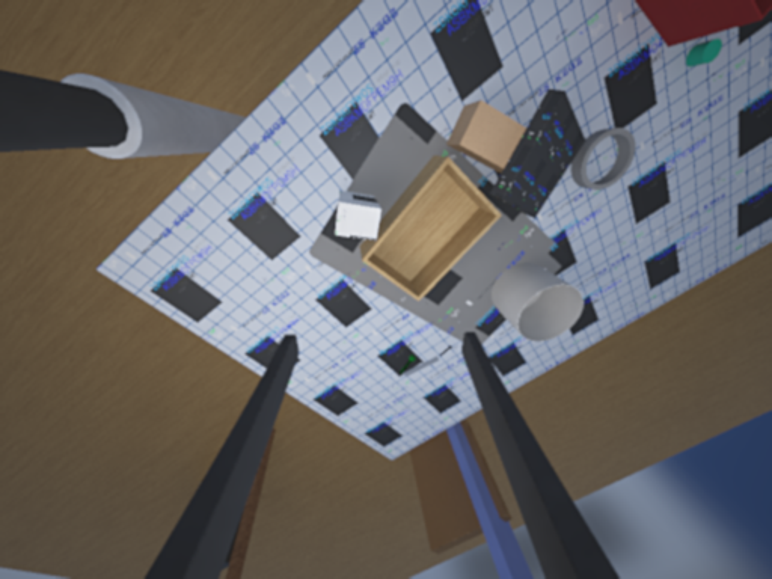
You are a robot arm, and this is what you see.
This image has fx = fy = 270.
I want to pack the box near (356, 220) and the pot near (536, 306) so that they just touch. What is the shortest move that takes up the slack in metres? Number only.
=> 0.29
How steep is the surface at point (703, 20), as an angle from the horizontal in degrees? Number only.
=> 90
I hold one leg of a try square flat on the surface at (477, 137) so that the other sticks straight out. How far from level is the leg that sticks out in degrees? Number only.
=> 90
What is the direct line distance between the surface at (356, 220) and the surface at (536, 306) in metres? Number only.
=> 0.45
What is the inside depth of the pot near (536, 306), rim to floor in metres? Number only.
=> 0.10
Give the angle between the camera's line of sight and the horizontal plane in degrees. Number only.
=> 61
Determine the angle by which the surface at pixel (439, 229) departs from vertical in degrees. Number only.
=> 90
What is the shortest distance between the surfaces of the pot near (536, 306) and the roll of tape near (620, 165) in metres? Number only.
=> 0.16
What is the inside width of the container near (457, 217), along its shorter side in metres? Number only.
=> 0.12
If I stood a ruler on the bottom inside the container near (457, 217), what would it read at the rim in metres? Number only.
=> 0.06
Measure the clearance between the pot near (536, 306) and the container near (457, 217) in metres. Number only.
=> 0.14
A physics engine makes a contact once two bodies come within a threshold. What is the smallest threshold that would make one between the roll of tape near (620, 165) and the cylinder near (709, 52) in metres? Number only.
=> 0.12
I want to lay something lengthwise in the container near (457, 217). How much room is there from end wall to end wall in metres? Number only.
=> 0.18
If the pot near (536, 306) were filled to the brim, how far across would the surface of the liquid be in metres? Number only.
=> 0.12
